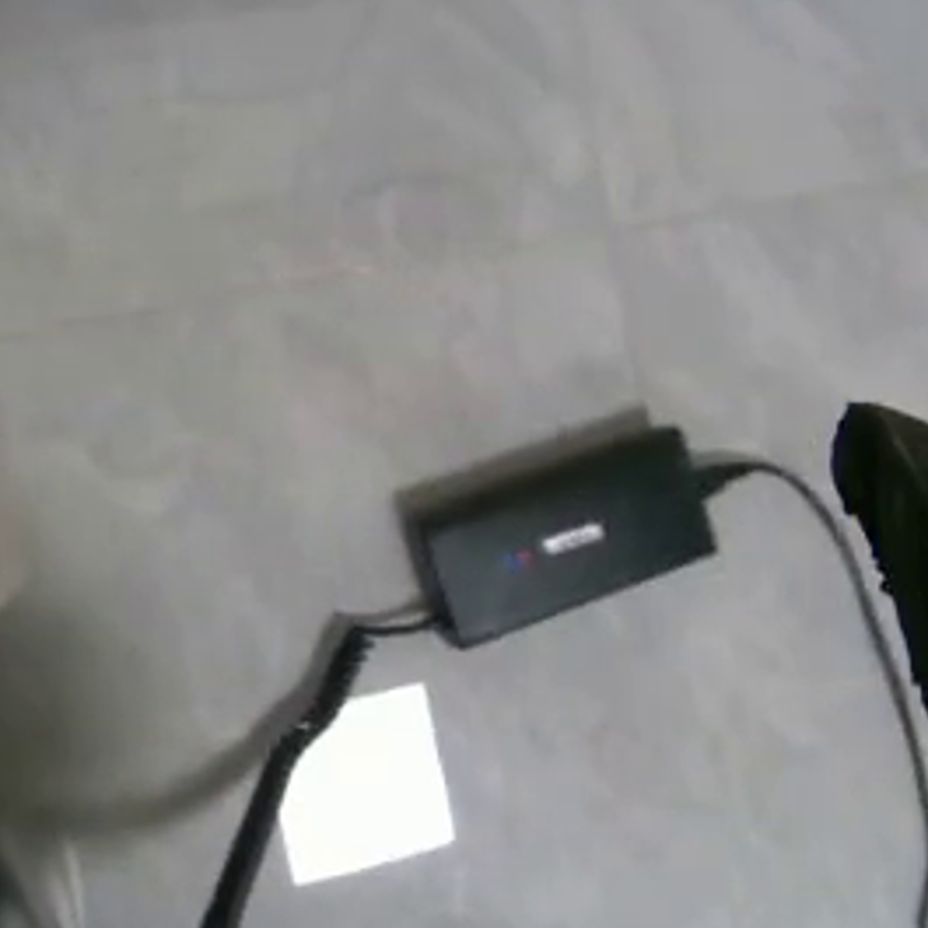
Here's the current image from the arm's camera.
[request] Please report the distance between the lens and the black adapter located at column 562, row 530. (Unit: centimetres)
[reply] About 77.5 centimetres from the camera.
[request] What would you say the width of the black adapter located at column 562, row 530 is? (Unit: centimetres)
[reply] Something like 10.0 centimetres.
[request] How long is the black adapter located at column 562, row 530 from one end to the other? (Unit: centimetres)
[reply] Somewhere around 20.3 centimetres.
